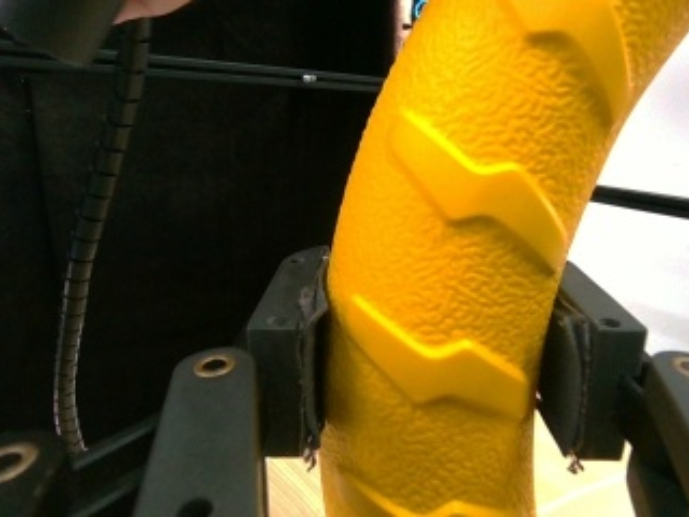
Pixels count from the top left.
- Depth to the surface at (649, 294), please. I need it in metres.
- Maybe 1.463 meters.
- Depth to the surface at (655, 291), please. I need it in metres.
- Maybe 1.445 meters.
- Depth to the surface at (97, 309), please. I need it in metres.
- Maybe 1.034 meters.
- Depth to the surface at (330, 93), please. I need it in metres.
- Maybe 1.192 meters.
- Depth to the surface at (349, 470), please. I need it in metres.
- Maybe 0.080 meters.
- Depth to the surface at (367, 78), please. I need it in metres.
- Maybe 1.140 meters.
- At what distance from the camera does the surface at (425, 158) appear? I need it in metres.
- Maybe 0.065 meters.
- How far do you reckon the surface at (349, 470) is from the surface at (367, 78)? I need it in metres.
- Just about 1.164 meters.
